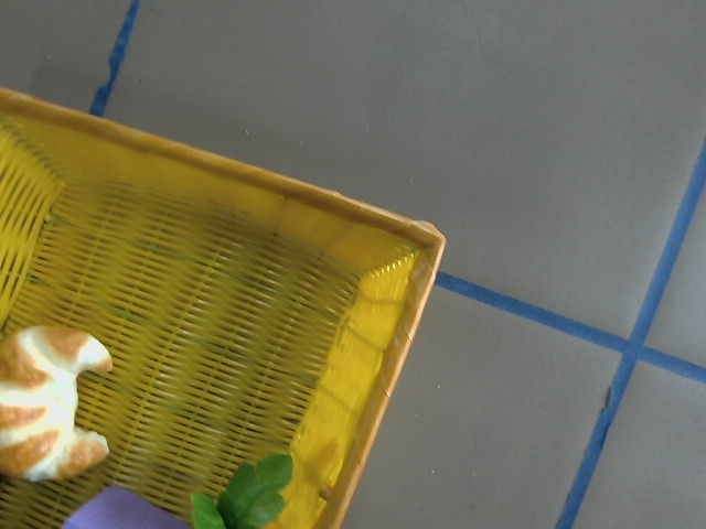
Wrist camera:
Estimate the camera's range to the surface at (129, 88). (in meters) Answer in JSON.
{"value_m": 0.349}
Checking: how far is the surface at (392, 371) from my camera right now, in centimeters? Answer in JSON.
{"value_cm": 28.1}
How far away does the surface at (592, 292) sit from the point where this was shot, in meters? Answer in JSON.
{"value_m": 0.344}
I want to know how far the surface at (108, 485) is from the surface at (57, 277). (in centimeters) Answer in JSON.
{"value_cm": 14.2}
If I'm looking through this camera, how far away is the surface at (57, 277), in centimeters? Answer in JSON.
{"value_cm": 33.8}
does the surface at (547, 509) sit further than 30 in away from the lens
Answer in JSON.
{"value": false}
